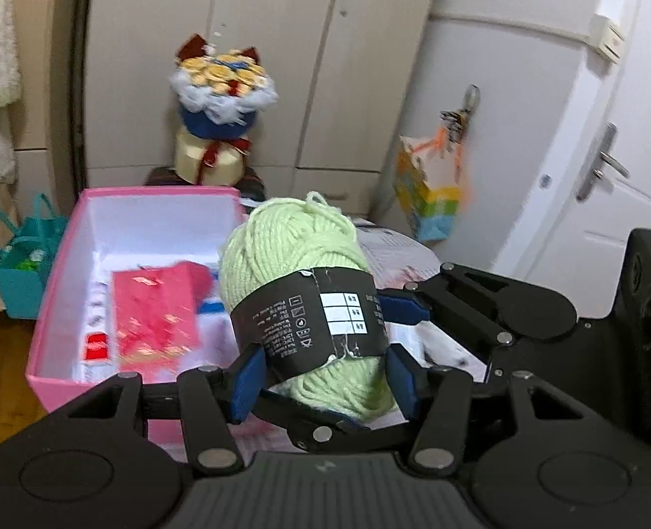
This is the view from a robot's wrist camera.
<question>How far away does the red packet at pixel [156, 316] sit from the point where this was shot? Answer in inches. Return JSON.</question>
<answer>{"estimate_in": 14.0}</answer>
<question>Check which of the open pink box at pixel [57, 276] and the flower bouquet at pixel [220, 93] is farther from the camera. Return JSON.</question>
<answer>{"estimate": "flower bouquet"}</answer>
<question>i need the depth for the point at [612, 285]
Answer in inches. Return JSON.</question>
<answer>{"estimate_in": 43.0}</answer>
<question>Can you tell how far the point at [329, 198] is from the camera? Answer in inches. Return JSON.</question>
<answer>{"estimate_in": 54.8}</answer>
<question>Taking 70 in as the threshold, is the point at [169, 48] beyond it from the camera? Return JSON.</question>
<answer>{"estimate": false}</answer>
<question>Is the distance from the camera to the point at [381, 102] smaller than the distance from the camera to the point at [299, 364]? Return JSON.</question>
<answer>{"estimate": false}</answer>
